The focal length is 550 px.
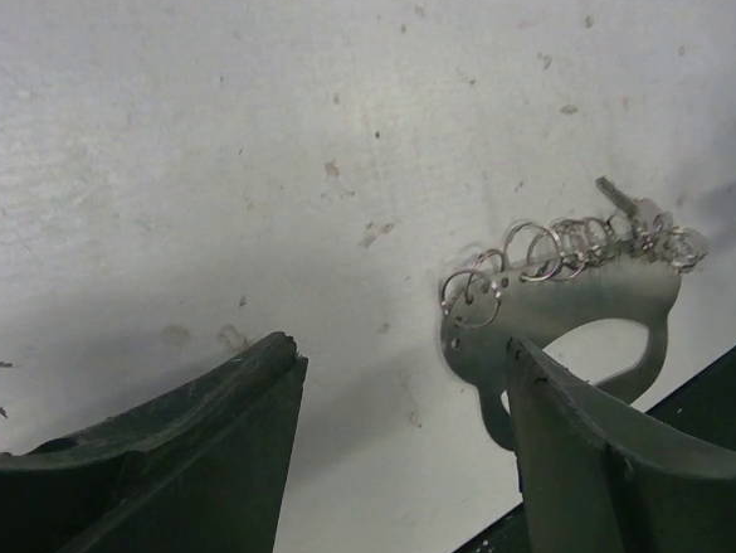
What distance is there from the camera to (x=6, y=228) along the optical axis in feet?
0.46

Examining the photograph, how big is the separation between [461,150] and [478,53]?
4.0 cm

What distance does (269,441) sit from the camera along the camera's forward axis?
121mm

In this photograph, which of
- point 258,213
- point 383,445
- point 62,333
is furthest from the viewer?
point 383,445

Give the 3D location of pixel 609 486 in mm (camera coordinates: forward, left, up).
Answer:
(62, -29, -25)

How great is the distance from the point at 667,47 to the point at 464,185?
161 millimetres

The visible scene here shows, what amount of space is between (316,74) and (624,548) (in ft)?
0.53

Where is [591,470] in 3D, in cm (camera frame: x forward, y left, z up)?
(7.0, -3.0, -2.6)

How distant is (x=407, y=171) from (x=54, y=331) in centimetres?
11.9

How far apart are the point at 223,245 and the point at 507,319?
0.12 m

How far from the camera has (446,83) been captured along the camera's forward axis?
205 millimetres

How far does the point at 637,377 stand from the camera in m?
0.26

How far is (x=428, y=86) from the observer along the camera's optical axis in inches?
7.90

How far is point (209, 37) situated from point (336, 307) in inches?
3.54

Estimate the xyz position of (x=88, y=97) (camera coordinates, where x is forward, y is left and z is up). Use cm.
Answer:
(14.9, 7.3, 4.7)

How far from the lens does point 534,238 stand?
0.745 ft

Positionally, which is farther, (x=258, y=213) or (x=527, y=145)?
(x=527, y=145)

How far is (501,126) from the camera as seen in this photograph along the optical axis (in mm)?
218

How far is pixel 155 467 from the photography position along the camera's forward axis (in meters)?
0.07

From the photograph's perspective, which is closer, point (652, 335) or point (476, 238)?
point (476, 238)

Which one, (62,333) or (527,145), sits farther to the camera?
(527,145)

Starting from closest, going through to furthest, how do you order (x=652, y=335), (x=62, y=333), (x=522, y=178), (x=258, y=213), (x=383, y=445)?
1. (x=62, y=333)
2. (x=258, y=213)
3. (x=383, y=445)
4. (x=522, y=178)
5. (x=652, y=335)

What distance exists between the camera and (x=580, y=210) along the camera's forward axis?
24.1 centimetres
